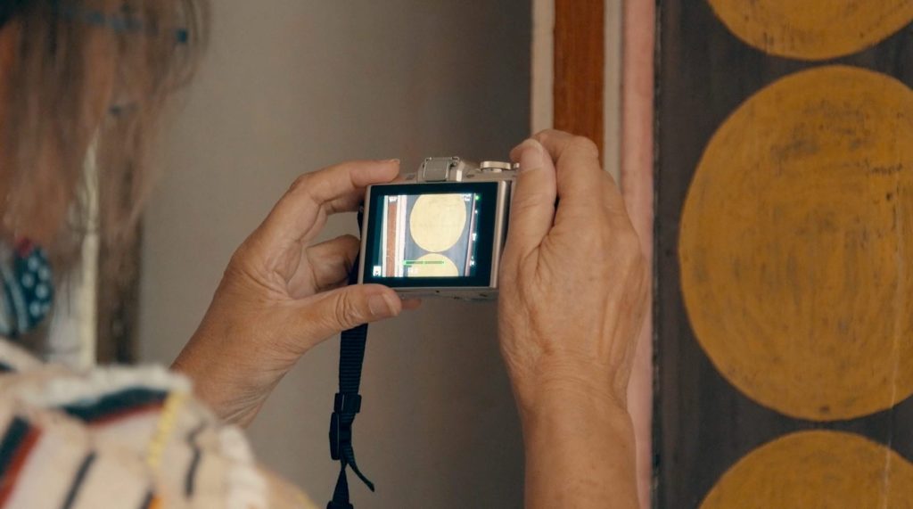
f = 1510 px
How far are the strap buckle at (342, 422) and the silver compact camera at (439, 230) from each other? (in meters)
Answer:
0.136
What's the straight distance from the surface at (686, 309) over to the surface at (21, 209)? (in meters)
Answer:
0.461
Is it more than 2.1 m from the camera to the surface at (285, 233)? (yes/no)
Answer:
No
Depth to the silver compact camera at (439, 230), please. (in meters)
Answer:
0.867
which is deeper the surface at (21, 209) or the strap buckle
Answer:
strap buckle
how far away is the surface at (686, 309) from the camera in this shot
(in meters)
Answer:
0.974
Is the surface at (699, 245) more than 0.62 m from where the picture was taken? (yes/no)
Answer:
Yes
